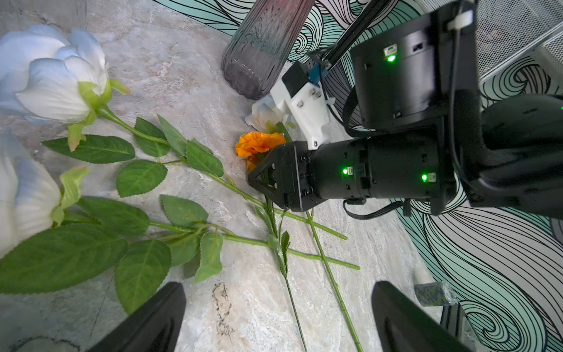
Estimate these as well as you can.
Prompt: Based on the image, should the gripper go right or left to steer clear of the white rose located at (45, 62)?
Response: Right

Prompt: Looking at this image, is the white rose placed to the right or the left of the purple vase?
Response: Left

Prompt: Seen from the camera, does the purple vase have to move closer or farther to get over to the white rose?
Response: Closer

